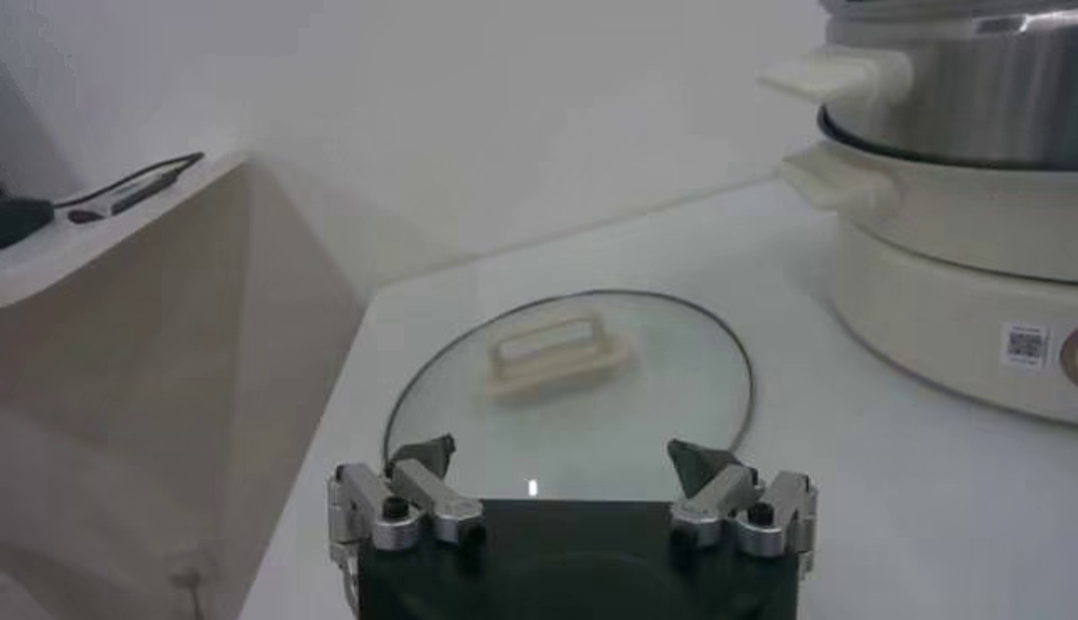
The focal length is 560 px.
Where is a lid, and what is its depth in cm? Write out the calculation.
Location: (603, 373)
Endpoints: (401, 395), (753, 395)
Size in the image = 753 - 401 = 352 px
Actual size ≈ 28.2 cm
Depth = focal length × actual size / size in the image = 560 × 28.2 / 352 = 44.9 cm
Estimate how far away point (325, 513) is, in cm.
38.0
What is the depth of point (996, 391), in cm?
29.7
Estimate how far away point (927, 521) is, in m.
0.27
